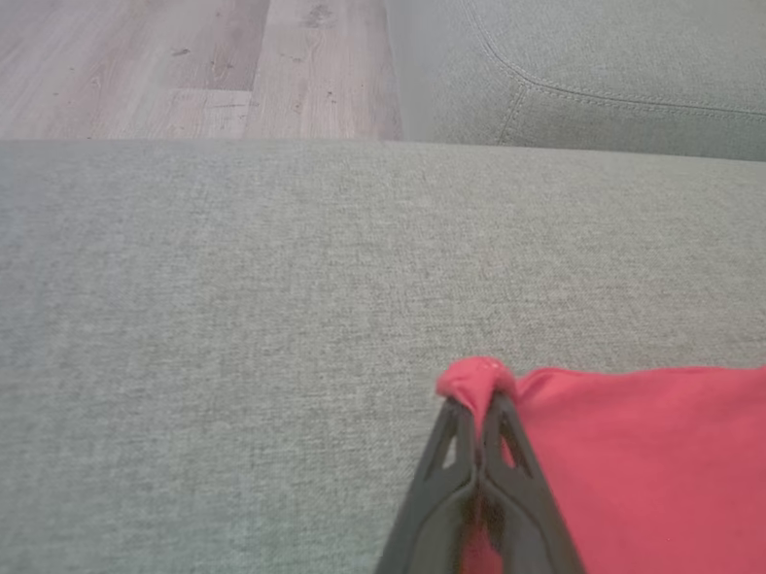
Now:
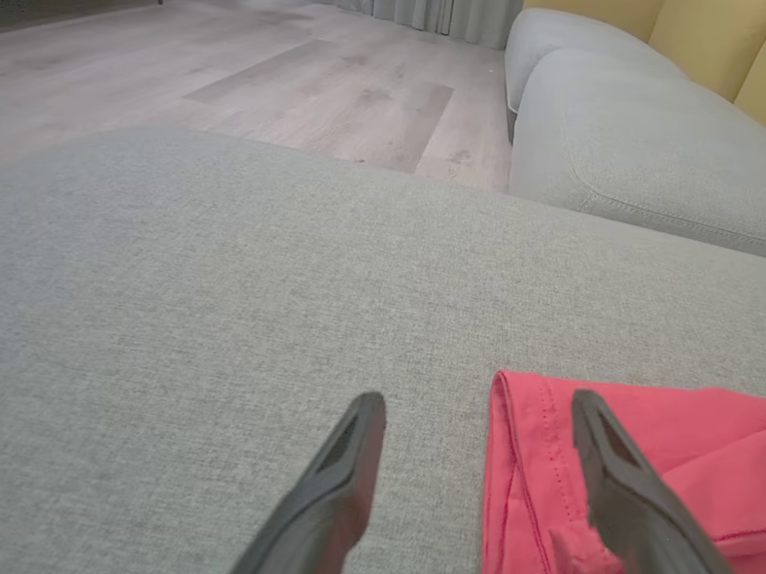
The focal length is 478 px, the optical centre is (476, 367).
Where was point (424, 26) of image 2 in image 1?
out of view
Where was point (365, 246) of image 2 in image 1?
[99, 511]
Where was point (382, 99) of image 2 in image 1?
out of view
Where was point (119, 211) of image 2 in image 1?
out of view
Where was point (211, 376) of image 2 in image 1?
out of view
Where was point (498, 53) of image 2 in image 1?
out of view
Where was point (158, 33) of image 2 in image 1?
out of view
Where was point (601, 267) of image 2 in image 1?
[634, 347]
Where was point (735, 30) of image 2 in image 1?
out of view
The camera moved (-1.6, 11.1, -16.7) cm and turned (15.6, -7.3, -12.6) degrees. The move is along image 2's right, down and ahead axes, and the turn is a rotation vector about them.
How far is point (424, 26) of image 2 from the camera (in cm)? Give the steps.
Match in image 1: out of view, so can't triangulate
Depth by eye ≈ 302.8 cm
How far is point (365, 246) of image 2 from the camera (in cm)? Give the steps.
Match in image 1: (99, 511)
Lens distortion: too large to triangulate
Depth by eye ≈ 27.0 cm
